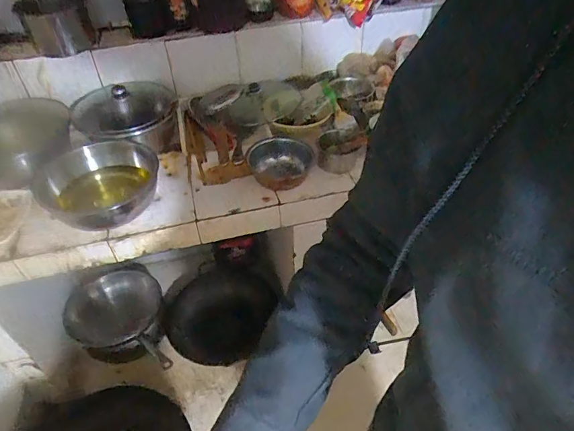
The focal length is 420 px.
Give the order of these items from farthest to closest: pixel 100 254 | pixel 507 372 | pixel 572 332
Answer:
1. pixel 100 254
2. pixel 507 372
3. pixel 572 332

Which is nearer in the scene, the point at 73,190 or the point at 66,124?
the point at 73,190

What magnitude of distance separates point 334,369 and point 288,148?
0.78m

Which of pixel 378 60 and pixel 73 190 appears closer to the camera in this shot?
pixel 73 190

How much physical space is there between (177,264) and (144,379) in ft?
1.47

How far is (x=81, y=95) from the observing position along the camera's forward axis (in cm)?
124.7

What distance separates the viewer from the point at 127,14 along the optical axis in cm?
126.9

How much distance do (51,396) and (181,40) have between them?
3.678ft

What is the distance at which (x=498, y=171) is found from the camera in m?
0.21

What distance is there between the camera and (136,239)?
0.96 m

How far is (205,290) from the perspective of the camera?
160.6 cm

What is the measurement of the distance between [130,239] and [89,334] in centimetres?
57.1

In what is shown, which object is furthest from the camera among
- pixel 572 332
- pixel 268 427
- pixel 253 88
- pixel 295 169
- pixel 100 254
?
pixel 253 88

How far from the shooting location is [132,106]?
1.20 meters

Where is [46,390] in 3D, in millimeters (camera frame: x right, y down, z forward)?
(-709, 516, 1249)

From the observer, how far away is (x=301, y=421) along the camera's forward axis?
1.337 feet

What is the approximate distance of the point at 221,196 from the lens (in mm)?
1047

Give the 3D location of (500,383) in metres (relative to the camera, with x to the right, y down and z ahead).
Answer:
(0.120, 0.095, 0.240)

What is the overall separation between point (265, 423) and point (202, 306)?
123.3 centimetres

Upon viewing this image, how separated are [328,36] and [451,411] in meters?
1.24

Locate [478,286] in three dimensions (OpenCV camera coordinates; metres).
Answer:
(0.105, 0.039, 0.232)

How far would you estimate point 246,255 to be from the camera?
1737 millimetres

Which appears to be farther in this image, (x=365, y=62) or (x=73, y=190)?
(x=365, y=62)
